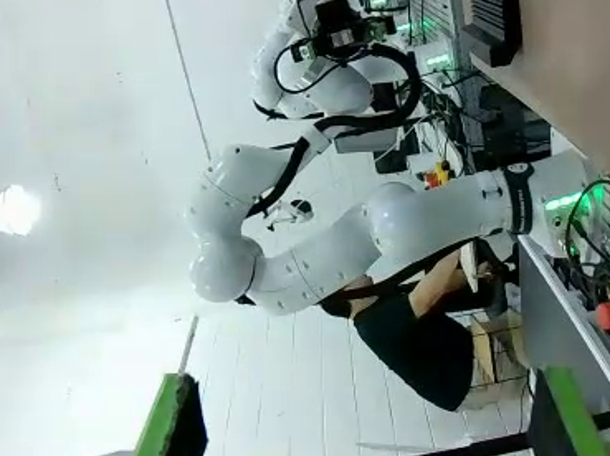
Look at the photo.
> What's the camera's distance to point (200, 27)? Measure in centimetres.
About 519.7 centimetres.
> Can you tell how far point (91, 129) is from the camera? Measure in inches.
About 217.2 inches.
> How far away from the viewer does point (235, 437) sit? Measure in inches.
About 137.3 inches.
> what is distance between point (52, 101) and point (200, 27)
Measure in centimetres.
About 163.2 centimetres.
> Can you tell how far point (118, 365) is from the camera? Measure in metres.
About 4.317 metres.
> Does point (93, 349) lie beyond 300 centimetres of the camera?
Yes.
